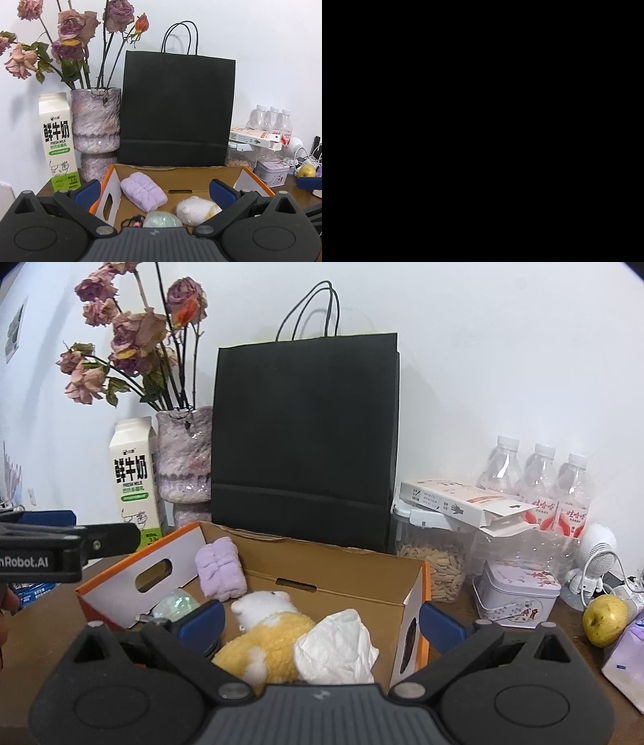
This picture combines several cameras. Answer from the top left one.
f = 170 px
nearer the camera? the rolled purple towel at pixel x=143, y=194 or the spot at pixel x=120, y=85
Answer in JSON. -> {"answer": "rolled purple towel at pixel x=143, y=194"}
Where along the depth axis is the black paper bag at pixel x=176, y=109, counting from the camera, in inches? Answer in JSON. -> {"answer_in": 14.6}
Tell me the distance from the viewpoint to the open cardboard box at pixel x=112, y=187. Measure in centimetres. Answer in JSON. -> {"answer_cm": 32.6}
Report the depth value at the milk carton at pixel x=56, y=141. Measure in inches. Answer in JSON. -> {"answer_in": 12.7}
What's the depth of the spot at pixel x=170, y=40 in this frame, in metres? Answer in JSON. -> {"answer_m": 0.436}
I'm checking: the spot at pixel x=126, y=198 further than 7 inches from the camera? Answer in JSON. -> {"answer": true}
